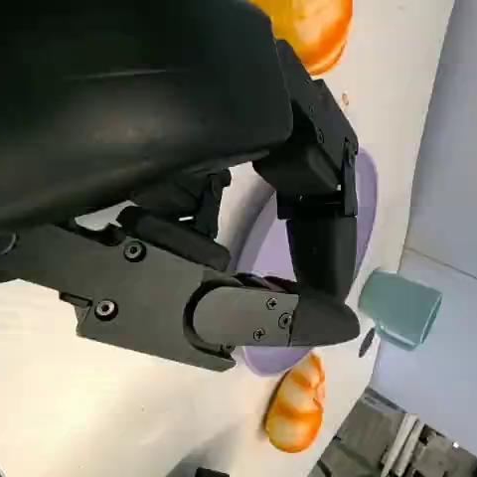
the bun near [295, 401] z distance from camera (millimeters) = 405
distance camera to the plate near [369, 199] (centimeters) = 36.0
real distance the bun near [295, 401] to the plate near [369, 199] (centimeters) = 22.1
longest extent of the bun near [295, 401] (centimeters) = 10.7
